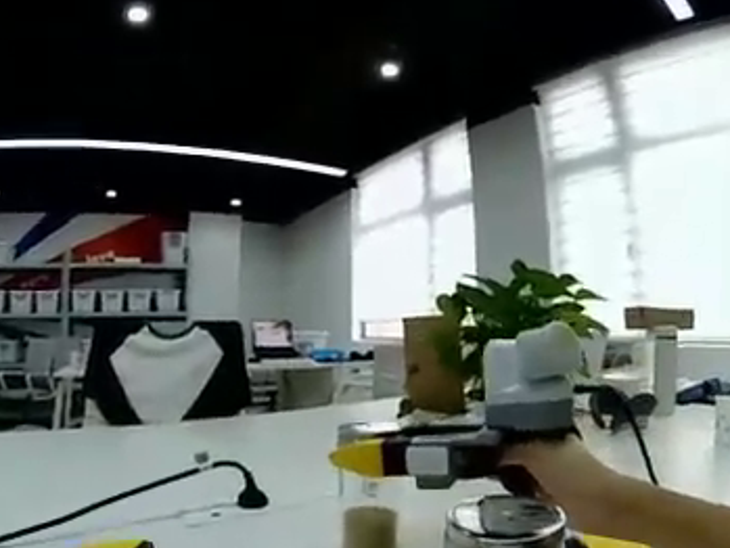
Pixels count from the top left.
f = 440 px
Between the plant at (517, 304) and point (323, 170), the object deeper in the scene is point (323, 170).
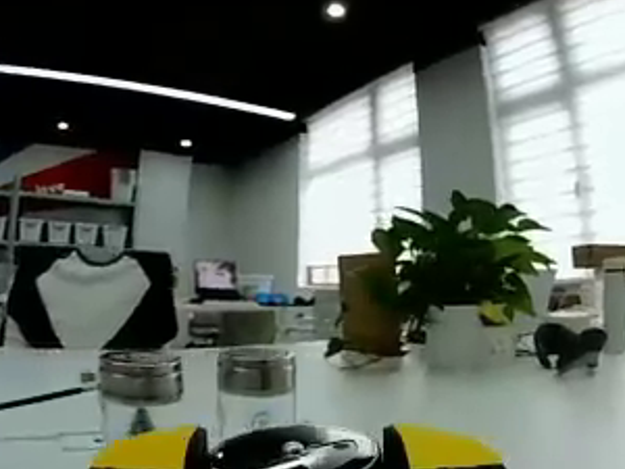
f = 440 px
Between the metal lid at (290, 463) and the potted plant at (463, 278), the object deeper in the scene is the potted plant.
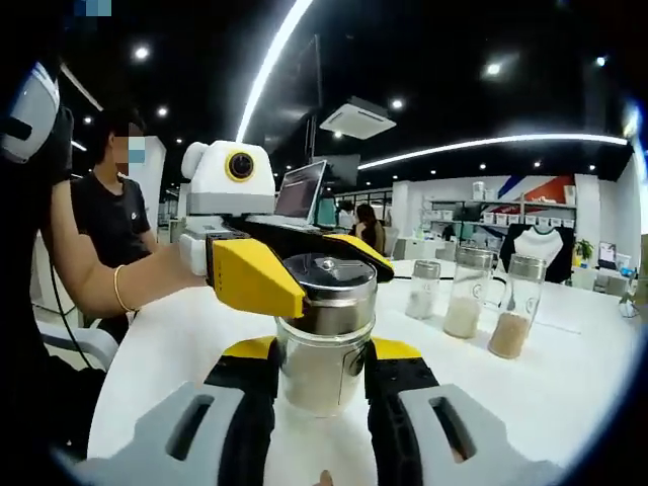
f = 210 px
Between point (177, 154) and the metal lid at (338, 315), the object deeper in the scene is point (177, 154).
